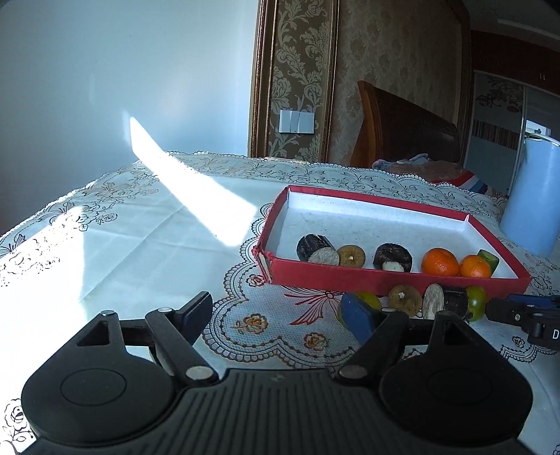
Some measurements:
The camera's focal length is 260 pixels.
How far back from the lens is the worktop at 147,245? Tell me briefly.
Somewhere near 26.1 centimetres.

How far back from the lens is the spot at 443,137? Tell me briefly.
Somewhere near 182.2 centimetres.

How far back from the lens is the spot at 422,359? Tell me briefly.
Somewhere near 5.9 centimetres.

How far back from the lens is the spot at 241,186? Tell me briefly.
Somewhere near 45.9 centimetres.

